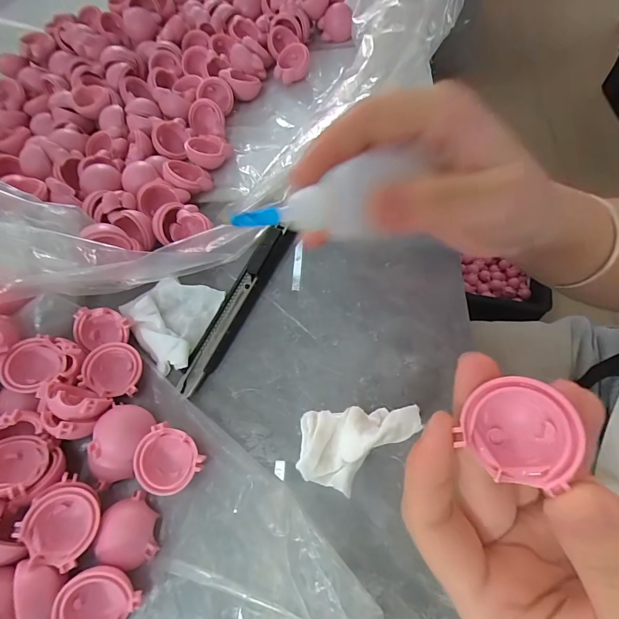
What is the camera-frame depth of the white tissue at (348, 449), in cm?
17.5
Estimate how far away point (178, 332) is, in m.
0.21
